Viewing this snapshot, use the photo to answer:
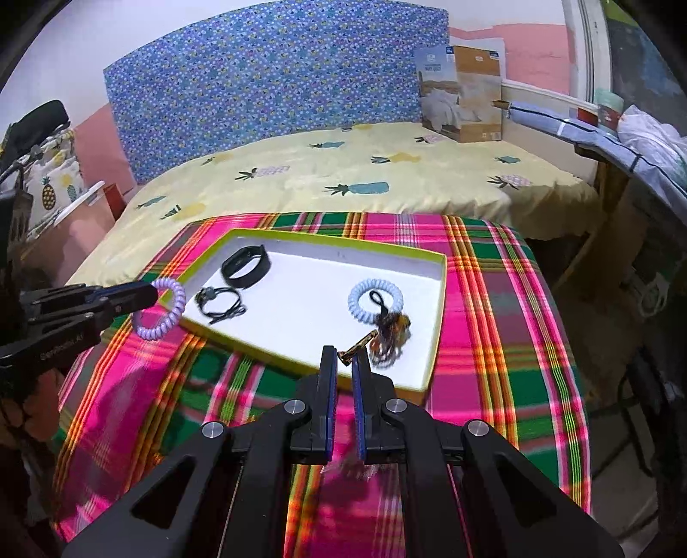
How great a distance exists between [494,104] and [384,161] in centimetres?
44.5

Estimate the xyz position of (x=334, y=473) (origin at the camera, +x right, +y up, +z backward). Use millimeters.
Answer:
(-5, -125, -146)

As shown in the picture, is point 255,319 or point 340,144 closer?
point 255,319

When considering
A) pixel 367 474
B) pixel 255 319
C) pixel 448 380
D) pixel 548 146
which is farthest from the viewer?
pixel 548 146

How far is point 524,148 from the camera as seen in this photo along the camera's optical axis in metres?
0.946

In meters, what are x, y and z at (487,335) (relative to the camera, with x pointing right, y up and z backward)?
(0.133, -0.043, -0.212)

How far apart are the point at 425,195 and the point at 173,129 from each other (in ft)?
4.349

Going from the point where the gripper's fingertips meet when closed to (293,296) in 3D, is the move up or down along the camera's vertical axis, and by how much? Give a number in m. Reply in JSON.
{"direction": "up", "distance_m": 0.028}

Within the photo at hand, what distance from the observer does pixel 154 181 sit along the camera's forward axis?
1042 millimetres

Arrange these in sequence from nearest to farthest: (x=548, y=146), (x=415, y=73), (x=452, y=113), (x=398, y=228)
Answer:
(x=398, y=228), (x=548, y=146), (x=452, y=113), (x=415, y=73)

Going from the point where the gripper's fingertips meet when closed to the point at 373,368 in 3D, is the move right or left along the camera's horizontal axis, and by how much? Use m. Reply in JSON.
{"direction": "right", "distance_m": 0.024}

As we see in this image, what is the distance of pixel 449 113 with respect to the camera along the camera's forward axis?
1019mm

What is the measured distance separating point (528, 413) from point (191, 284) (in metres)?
0.371

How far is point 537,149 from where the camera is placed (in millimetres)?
866

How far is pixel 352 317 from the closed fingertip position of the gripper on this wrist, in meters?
0.116

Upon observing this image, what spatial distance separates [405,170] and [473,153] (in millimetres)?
448

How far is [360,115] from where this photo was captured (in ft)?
4.039

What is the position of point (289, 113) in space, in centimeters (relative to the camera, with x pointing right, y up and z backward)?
(-27.5, 91.1, -114.2)

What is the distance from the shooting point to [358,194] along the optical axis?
612 mm

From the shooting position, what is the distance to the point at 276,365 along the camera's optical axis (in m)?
0.201

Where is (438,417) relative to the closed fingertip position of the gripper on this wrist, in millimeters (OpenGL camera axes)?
(69, -58, -38)

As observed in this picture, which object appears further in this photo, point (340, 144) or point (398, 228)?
point (340, 144)

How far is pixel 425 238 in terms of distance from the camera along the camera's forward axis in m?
0.327

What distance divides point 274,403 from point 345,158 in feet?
2.952

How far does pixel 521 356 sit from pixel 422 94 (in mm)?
1534

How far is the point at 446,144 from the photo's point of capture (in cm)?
101.2

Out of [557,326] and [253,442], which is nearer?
[253,442]
